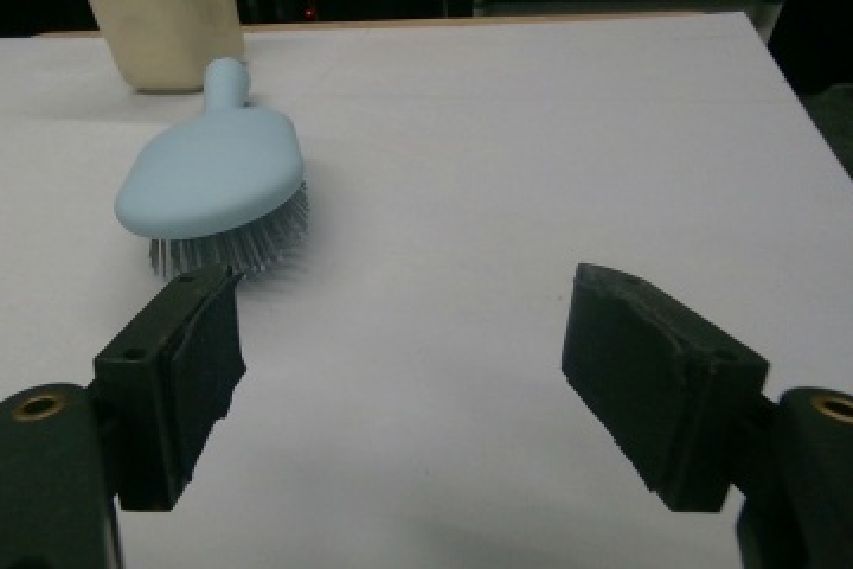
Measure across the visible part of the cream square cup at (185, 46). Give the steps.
Physical size ~ 9.3 cm
Opposite edges: (110, 46), (242, 46)
Apparent size = 242 - 110 = 132 px
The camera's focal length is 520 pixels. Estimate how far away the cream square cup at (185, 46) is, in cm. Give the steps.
Depth = focal length * physical size / apparent size = 520 * 9.3 / 132 = 36.6 cm
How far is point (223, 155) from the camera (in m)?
0.193
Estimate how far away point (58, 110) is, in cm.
38.7
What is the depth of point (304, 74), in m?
0.379
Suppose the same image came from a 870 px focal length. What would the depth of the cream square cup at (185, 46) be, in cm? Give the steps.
Depth = focal length * physical size / apparent size = 870 * 9.3 / 132 = 61.3 cm
